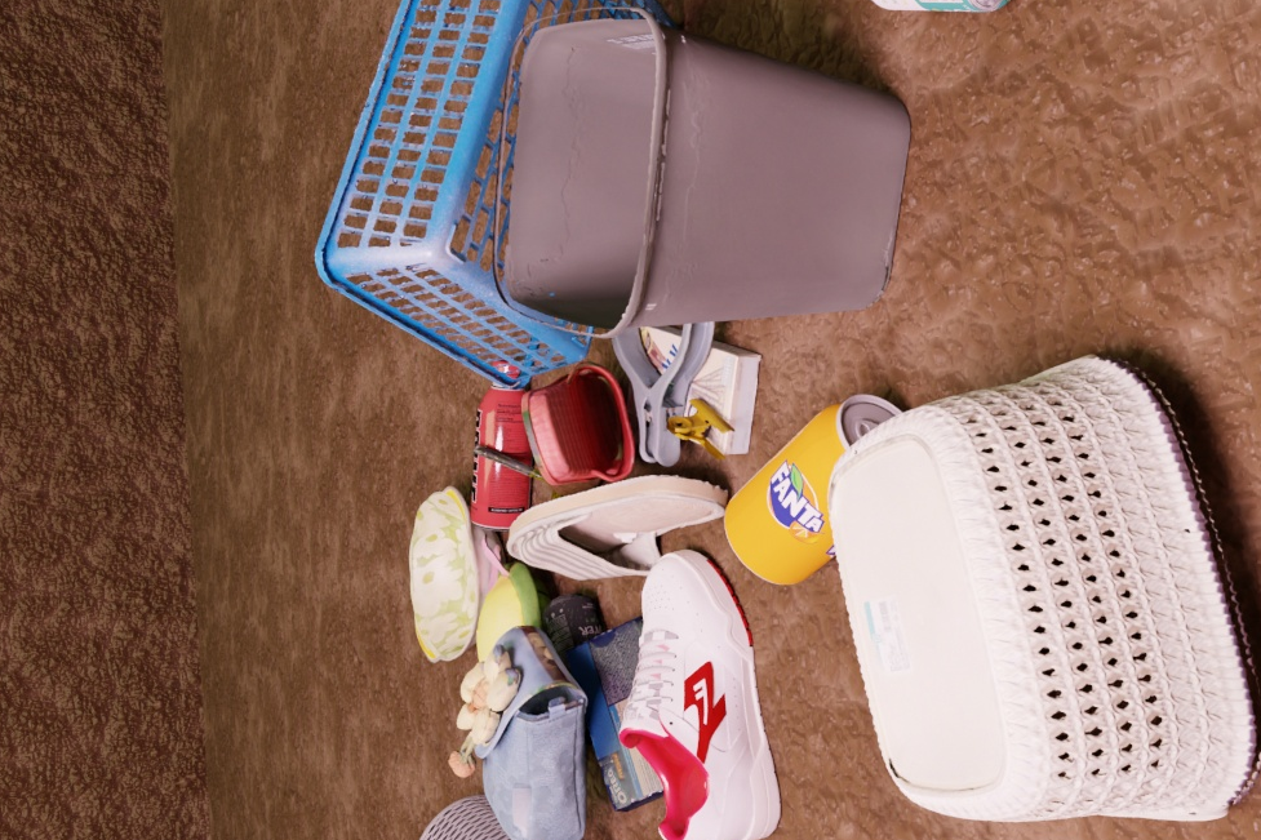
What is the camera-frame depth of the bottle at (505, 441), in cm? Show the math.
Edges: (509, 389), (499, 530)
Real span parallel to the image plane ≈ 14.9 cm
Span in the image = √((509 - 499)² + (530 - 389)²) = 141 px
Focal length ≈ 1180 px
Depth = focal length × real span / span in the image = 1180 × 14.9 / 141 = 124.7 cm
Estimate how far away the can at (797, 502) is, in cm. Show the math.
Edges: (744, 565), (900, 409)
Real span parallel to the image plane ≈ 15.1 cm
Span in the image = √((900 - 744)² + (565 - 409)²) = 221 px
Depth = focal length × real span / span in the image = 1180 × 15.1 / 221 = 80.6 cm
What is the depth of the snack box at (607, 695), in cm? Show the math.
Edges: (604, 631), (627, 811)
Real span parallel to the image plane ≈ 15.9 cm
Span in the image = √((627 - 604)² + (811 - 631)²) = 181 px
Depth = focal length × real span / span in the image = 1180 × 15.9 / 181 = 103.7 cm
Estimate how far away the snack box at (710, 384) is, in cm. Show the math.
Edges: (725, 343), (726, 455)
Real span parallel to the image plane ≈ 9.4 cm
Span in the image = √((726 - 725)² + (455 - 343)²) = 112 px
Depth = focal length × real span / span in the image = 1180 × 9.4 / 112 = 99.0 cm
